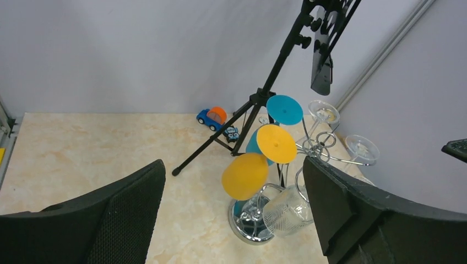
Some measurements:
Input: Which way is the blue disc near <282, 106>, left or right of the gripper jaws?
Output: I'm going with right.
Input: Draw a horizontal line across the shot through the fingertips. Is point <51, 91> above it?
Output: Yes.
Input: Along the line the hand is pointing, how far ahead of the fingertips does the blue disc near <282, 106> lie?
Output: Around 258 mm forward.
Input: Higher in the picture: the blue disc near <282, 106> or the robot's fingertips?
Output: The blue disc near <282, 106> is higher in the picture.
